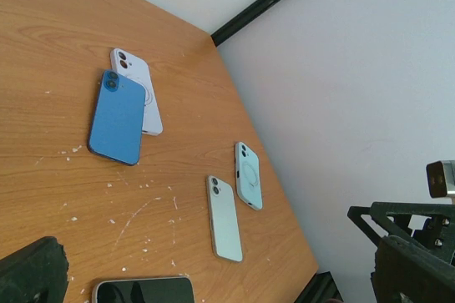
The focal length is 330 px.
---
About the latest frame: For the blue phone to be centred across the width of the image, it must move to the right.
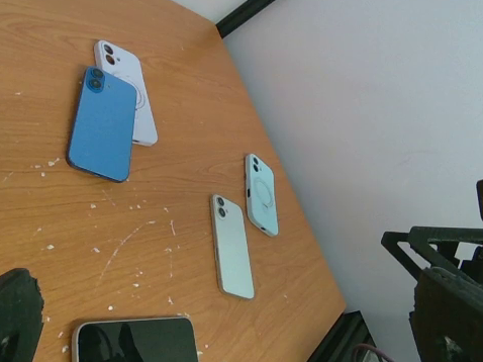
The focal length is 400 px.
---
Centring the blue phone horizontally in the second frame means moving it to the right.
